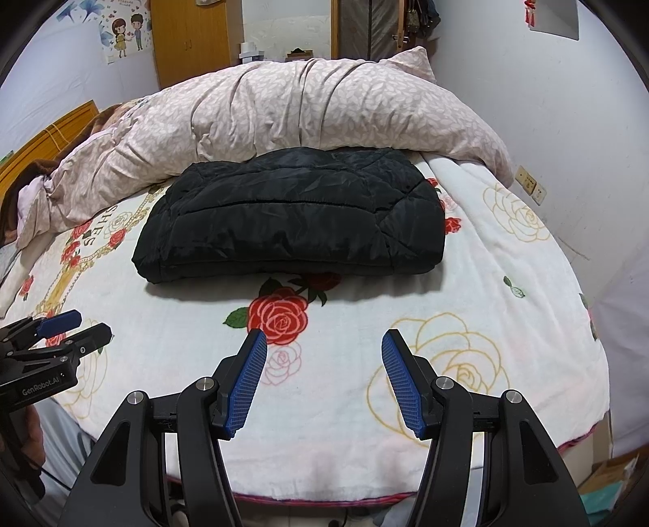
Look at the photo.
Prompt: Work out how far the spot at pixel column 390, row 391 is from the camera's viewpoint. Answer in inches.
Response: 10.4 inches

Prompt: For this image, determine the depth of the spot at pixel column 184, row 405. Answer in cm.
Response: 6.2 centimeters

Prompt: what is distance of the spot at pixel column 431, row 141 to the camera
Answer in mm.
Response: 513 millimeters

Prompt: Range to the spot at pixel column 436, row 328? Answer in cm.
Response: 30.6 centimeters

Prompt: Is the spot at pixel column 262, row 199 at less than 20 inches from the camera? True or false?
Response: true

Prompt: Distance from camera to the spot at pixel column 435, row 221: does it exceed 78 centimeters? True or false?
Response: false

